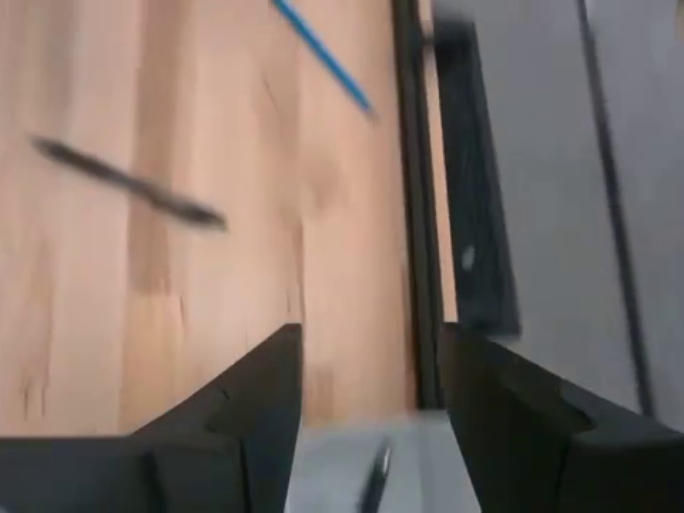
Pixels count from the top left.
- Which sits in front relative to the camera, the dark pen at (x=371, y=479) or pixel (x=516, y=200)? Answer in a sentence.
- Between pixel (x=516, y=200) and the dark pen at (x=371, y=479), the nearer to the camera turns out to be the dark pen at (x=371, y=479).
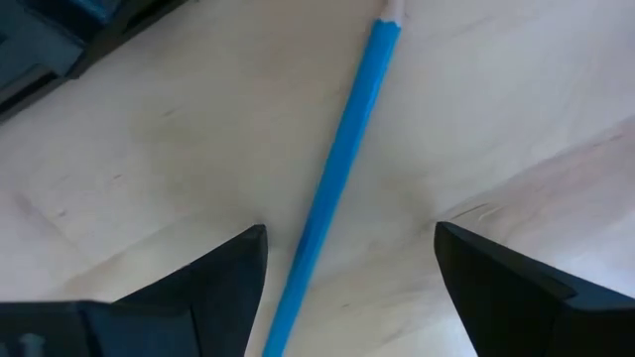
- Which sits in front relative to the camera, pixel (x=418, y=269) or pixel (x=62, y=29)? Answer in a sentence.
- Between pixel (x=62, y=29) and pixel (x=418, y=269), the nearer to the camera turns out to be pixel (x=62, y=29).
